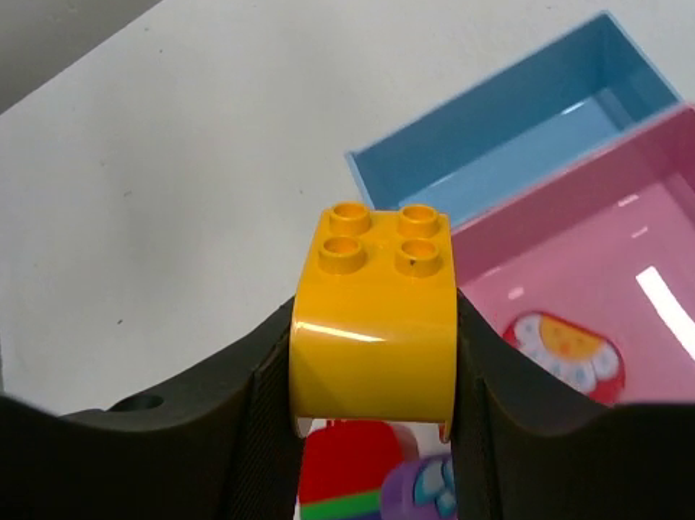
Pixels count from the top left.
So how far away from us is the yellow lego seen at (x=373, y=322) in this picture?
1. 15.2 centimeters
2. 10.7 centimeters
2.
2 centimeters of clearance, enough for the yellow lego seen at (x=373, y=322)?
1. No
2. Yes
1.
